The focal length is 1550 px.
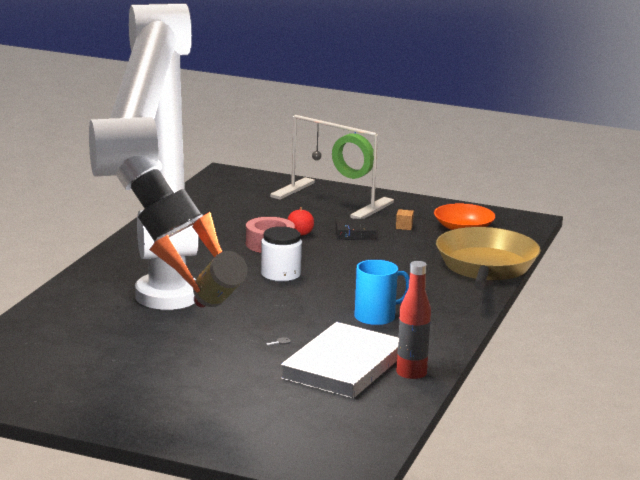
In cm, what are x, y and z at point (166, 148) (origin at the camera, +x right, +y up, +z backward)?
(-31.9, 19.0, -322.4)

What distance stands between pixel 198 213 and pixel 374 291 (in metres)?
0.54

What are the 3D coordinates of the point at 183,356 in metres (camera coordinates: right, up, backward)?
(-0.272, -0.232, -3.089)

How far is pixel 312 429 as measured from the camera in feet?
9.28

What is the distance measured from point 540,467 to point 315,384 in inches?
69.87

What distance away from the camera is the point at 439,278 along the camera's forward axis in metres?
3.50

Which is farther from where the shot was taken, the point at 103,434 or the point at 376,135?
the point at 376,135

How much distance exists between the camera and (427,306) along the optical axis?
117.75 inches

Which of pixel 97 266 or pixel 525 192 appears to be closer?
pixel 97 266

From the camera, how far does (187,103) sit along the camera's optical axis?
7.90 m

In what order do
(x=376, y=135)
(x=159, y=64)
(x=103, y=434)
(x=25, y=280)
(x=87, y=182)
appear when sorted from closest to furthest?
(x=103, y=434) < (x=159, y=64) < (x=376, y=135) < (x=25, y=280) < (x=87, y=182)

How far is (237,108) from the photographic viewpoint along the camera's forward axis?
785.2cm

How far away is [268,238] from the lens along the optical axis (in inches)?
134.89

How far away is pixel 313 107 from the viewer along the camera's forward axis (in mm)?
7915

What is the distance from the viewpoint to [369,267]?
3301mm

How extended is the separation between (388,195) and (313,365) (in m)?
1.08

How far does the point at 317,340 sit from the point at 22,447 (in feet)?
5.79
